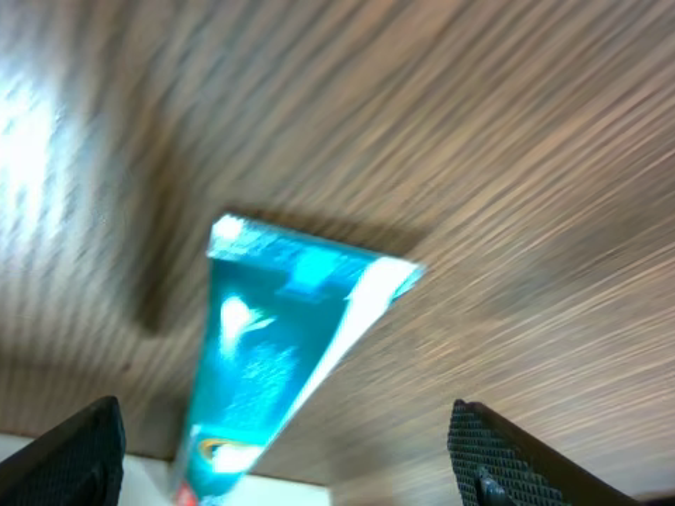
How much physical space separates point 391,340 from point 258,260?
4.8 centimetres

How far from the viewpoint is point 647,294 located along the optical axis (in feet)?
0.337

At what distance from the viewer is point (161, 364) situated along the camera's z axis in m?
0.109

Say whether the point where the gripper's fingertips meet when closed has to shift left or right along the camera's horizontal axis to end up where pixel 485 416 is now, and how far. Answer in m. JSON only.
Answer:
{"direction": "right", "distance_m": 0.035}

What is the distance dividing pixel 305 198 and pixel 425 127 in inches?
0.80

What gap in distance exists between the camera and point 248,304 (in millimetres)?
78

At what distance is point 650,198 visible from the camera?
0.078 meters

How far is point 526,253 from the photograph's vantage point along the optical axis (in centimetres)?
8.7

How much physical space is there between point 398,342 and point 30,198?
8.1cm

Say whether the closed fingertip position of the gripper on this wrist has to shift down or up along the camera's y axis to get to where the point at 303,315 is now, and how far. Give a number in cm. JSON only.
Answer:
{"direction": "up", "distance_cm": 2.4}

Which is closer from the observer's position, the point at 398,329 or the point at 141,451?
the point at 398,329

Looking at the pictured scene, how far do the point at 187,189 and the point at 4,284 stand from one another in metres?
0.045

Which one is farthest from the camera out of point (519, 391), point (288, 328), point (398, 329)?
point (519, 391)

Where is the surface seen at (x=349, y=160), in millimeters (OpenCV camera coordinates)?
(2, -13, 65)

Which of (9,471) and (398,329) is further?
(398,329)

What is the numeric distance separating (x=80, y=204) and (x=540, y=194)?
72 mm

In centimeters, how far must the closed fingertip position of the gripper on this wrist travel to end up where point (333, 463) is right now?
11.1

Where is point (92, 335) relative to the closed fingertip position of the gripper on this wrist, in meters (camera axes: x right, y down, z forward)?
(-0.046, -0.016, 0.001)

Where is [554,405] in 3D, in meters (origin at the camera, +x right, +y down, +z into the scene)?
(0.071, 0.050, 0.156)

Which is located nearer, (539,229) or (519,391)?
(539,229)

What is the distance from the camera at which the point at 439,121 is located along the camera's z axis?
0.062 meters

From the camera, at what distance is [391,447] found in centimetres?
18.0

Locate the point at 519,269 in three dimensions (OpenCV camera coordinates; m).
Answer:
(0.035, 0.003, 0.091)

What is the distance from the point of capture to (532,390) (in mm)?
143

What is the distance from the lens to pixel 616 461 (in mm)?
225

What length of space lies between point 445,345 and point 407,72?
75mm

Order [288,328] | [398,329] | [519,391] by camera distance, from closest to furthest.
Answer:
[288,328] < [398,329] < [519,391]
